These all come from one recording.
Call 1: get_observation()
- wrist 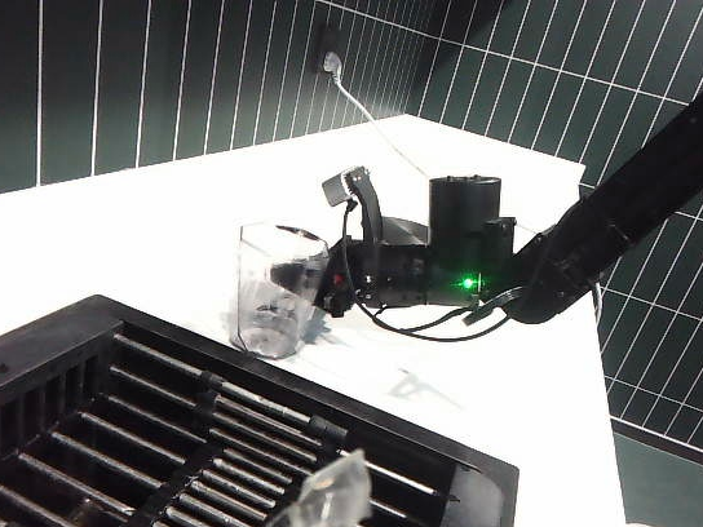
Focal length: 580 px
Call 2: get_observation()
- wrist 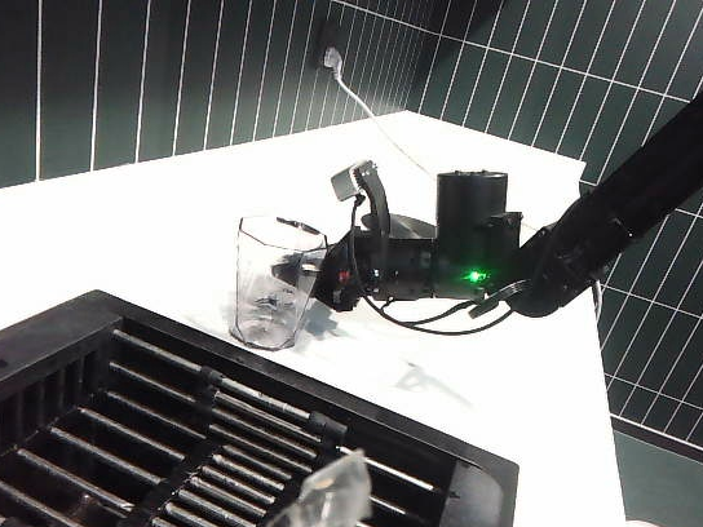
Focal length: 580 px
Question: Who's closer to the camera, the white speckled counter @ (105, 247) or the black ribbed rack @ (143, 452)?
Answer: It looks like the black ribbed rack is nearer.

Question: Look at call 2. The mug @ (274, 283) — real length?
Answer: Roughly 11.6 cm at its longest.

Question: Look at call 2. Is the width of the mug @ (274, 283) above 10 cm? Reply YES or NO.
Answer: NO.

